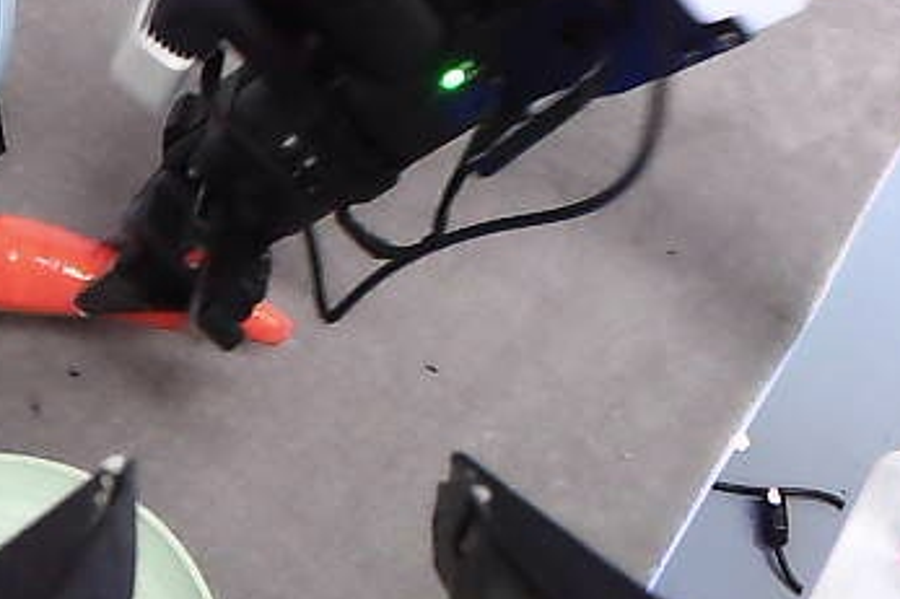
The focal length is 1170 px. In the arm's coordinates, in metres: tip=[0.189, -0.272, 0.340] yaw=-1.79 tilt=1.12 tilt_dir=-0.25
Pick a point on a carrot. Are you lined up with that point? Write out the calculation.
Carrot: at (55, 270)
Going straight down, the gripper lands: below the image
Error right in the image ≈ -0.088 m
Error up in the image ≈ 0.293 m
Image right, in the arm's axes = (cos(yaw), sin(yaw)) = (cos(-1.79), sin(-1.79)) = (-0.217, -0.976)
Image up, in the arm's axes = (-sin(yaw), cos(yaw)) = (0.976, -0.217)
Move = error right × image right + error up × image up = -0.088 × (-0.217, -0.976) + 0.293 × (0.976, -0.217) = (0.305, 0.022) m
New position = tip + move = (0.189, -0.272) + (0.305, 0.022) = (0.494, -0.250) m
Distance to move = √(0.305² + 0.022²) = 0.306 m
Lined up (within 0.02 m)? 0.306 ≥ 0.02, so no
